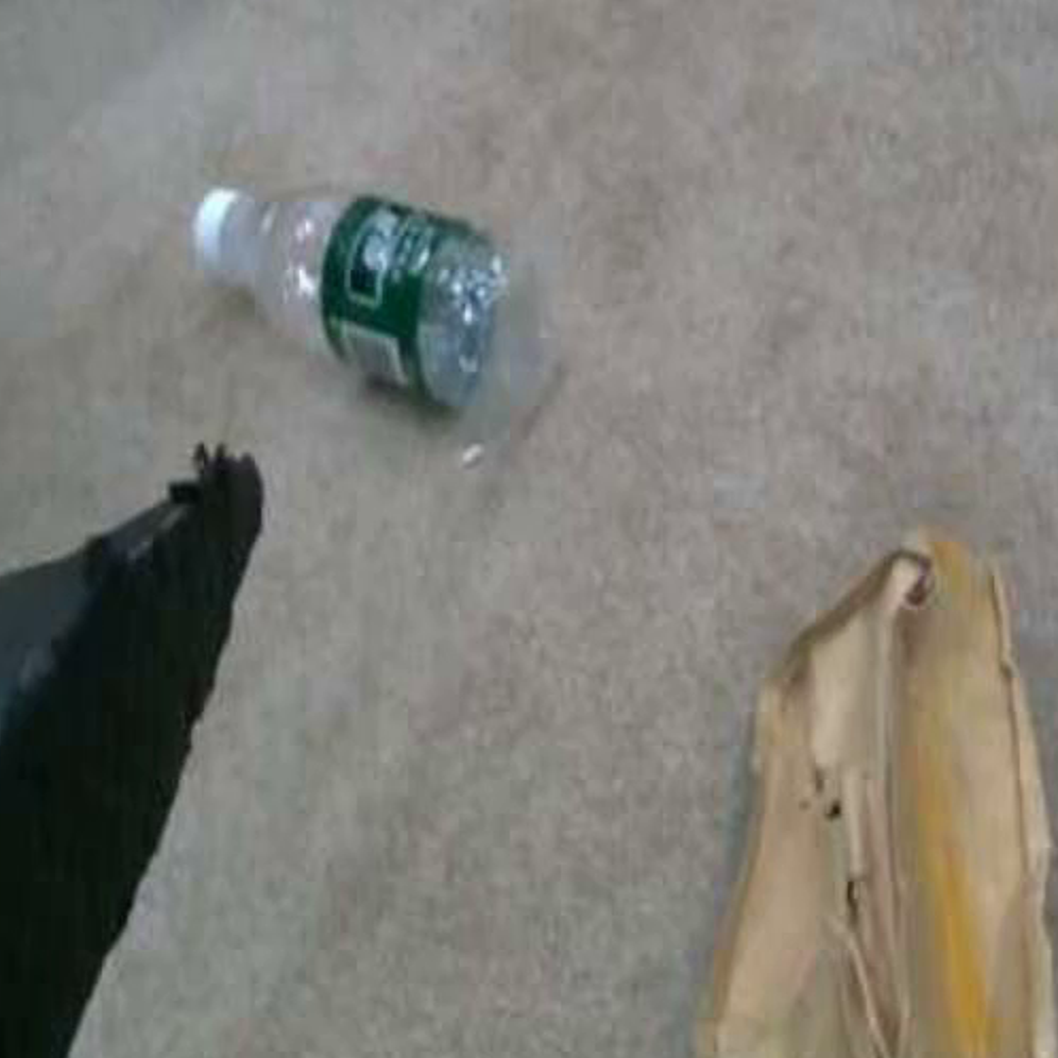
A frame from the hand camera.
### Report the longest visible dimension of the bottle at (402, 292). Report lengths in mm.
173 millimetres

